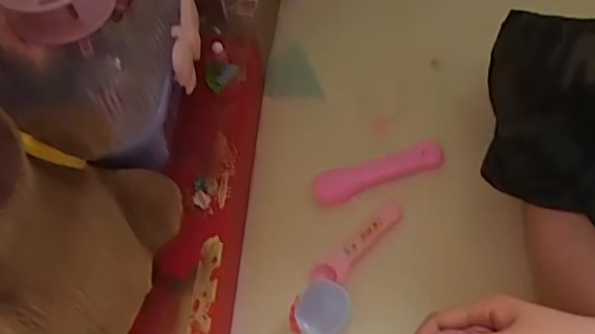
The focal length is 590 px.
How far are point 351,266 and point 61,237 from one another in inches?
10.06

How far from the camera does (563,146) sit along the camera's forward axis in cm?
39.7

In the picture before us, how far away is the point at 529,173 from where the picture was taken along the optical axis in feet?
1.348

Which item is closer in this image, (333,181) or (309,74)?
(333,181)

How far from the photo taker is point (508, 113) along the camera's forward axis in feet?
1.469

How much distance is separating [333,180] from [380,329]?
14.1 centimetres

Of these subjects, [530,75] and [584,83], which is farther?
[530,75]

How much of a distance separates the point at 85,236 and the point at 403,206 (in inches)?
11.11

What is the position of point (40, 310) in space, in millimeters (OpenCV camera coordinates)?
(-144, 80, 328)

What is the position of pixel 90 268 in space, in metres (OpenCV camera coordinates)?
(-0.127, 0.062, 0.359)

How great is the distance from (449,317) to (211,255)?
18.2 cm

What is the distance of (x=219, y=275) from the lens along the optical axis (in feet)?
1.470

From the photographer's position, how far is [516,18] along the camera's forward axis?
0.501 m

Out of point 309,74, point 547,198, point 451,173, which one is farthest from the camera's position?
point 309,74

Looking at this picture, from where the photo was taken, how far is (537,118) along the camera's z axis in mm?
417

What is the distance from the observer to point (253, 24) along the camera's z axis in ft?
1.953

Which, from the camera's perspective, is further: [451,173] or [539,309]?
[451,173]

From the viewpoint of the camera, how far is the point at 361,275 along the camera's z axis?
0.507 meters

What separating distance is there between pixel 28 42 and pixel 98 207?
124 mm

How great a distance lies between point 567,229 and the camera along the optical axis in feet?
1.337

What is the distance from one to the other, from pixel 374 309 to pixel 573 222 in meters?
0.174

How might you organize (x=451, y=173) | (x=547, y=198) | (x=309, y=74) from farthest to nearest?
1. (x=309, y=74)
2. (x=451, y=173)
3. (x=547, y=198)

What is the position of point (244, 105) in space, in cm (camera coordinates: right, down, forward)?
(-5.0, -5.7, 55.1)
